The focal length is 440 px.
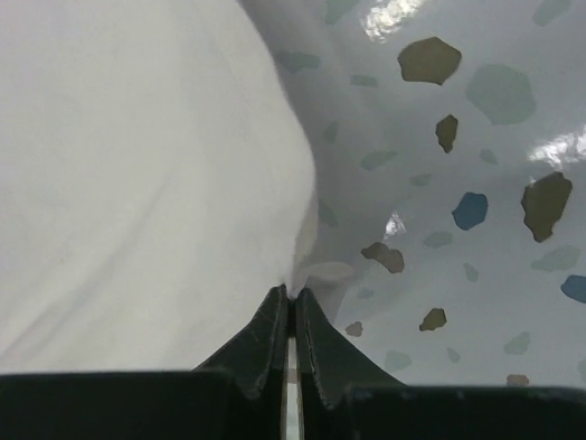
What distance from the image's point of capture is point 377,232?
187 mm

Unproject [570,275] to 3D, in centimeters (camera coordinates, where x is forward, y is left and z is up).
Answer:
(16.2, -10.4, -2.1)

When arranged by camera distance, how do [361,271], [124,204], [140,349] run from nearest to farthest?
[361,271], [124,204], [140,349]

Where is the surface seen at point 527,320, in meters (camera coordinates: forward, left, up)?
(0.175, -0.095, -0.041)

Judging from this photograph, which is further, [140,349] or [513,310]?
[140,349]

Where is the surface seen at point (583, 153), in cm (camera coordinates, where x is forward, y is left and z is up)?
(14.7, -9.7, 2.2)

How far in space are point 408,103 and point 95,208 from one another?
0.592 ft

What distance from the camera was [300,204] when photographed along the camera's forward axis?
196 millimetres

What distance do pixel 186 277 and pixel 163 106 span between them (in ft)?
0.297

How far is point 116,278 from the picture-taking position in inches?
10.38

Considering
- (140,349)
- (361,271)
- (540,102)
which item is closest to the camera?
(540,102)

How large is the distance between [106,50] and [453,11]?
0.501ft

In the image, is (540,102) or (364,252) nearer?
(540,102)

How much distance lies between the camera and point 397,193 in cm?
17.8

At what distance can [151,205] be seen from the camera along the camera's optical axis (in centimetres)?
23.1

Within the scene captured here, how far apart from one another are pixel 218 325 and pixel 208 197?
75mm

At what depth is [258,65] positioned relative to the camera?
18.0 centimetres

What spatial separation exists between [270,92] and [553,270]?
0.130m

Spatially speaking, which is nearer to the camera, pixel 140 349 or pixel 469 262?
pixel 469 262

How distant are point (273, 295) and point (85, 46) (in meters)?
0.162

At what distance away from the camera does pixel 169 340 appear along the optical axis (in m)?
0.266

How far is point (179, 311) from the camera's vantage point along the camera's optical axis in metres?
0.253

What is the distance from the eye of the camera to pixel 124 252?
0.252 meters
